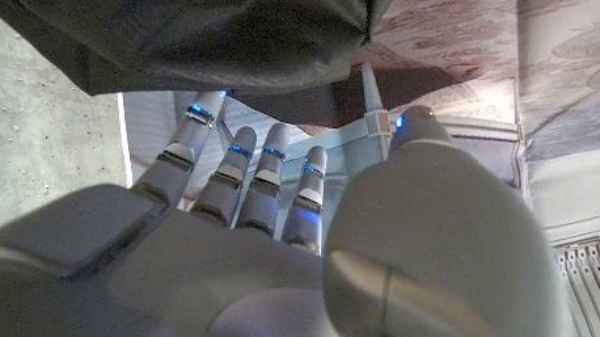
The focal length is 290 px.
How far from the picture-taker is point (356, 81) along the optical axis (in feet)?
1.163

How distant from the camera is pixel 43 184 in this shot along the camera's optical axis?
36.6cm

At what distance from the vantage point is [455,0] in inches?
12.86

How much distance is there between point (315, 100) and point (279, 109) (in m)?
0.048

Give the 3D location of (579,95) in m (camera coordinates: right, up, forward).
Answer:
(0.338, 0.083, 0.356)

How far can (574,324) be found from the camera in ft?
1.232

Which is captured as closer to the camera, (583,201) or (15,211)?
(15,211)

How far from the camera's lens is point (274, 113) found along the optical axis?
381 millimetres

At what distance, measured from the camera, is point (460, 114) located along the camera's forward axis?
0.331 metres

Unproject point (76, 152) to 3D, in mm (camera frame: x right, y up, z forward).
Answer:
(-333, 22, 426)

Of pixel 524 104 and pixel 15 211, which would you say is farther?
pixel 524 104

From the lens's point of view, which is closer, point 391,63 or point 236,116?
point 391,63

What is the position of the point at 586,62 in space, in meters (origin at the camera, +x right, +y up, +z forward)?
(0.339, 0.117, 0.347)

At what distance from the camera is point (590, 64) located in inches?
13.67

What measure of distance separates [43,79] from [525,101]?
627mm

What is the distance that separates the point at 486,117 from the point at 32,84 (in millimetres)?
564

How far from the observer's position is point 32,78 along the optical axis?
14.46 inches

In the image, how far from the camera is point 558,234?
1.252ft

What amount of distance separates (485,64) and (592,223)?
0.242 meters

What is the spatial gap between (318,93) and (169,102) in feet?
0.657

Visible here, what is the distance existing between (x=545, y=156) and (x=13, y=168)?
2.108 feet
